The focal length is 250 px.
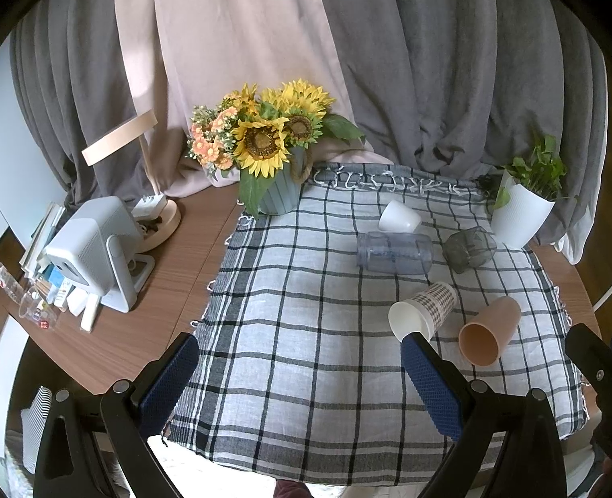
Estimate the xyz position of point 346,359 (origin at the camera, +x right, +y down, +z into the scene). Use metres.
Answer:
(0.054, 0.145, 0.301)

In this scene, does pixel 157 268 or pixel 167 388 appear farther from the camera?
pixel 157 268

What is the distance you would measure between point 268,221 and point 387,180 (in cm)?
30.0

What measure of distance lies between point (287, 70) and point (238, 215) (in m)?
0.345

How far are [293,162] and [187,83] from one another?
0.309 m

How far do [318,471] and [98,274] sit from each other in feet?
1.391

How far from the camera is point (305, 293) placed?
379 millimetres

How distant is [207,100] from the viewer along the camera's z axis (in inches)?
16.98

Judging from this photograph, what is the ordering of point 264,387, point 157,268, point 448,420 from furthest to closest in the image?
point 157,268 → point 264,387 → point 448,420

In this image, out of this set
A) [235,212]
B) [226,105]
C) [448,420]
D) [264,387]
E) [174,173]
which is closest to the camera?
[448,420]

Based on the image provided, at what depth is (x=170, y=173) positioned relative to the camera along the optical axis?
2.018ft

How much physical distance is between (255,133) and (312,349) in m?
0.317

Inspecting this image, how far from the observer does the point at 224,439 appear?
0.227 meters

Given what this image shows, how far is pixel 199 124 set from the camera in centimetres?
32.2

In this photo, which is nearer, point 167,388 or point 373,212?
point 167,388

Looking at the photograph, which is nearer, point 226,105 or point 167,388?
point 167,388

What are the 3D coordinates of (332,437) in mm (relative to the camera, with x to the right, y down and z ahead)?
(33, 222, 228)

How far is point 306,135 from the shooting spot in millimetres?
343

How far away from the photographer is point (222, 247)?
0.474 m

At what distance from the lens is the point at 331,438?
22.8 centimetres

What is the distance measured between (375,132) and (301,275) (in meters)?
0.413

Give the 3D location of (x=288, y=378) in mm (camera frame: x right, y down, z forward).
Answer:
(-22, 167, 287)

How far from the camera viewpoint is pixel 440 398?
6.5cm
